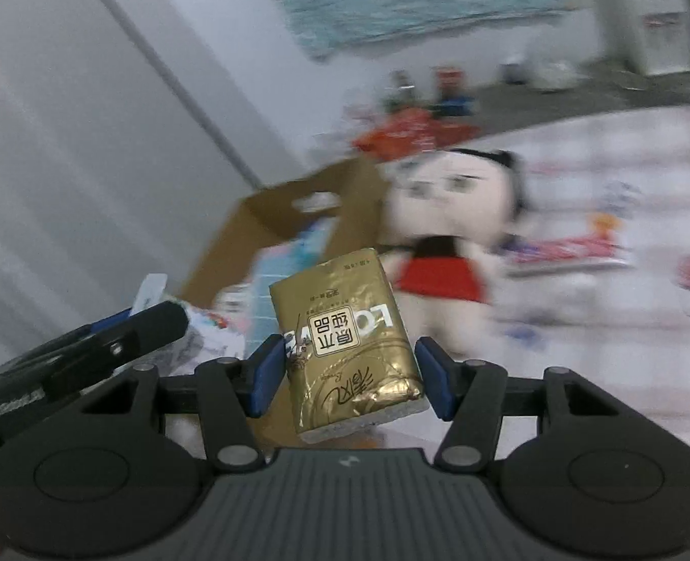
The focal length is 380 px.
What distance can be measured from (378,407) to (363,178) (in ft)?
1.353

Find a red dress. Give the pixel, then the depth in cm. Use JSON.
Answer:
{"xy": [442, 278], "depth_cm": 34.6}

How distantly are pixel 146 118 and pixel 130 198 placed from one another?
33.7 cm

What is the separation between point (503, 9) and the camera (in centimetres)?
123.7

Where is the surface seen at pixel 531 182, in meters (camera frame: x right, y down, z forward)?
(0.244, -0.125, 0.442)

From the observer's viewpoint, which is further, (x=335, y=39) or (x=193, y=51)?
(x=335, y=39)

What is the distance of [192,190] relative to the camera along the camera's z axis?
1.422 meters

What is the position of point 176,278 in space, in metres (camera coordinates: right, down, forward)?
(-0.638, -0.003, 1.347)

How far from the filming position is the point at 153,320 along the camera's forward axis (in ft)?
0.512

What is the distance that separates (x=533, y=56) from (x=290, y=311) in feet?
5.883

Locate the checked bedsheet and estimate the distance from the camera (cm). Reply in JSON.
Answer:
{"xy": [599, 159], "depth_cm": 39.0}

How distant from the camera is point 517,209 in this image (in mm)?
356

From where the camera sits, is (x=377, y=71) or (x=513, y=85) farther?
(x=377, y=71)

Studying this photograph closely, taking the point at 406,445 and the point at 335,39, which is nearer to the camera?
the point at 406,445

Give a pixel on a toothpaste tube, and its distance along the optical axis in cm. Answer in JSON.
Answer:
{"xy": [568, 250], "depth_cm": 34.5}

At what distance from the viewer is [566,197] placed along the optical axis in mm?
393

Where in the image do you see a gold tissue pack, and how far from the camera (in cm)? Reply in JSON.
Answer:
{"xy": [344, 321], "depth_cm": 14.0}

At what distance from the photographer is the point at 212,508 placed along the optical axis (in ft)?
0.163

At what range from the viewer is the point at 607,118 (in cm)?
41.1

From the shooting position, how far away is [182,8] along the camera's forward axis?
106.6 centimetres

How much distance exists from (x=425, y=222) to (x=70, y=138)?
1254mm
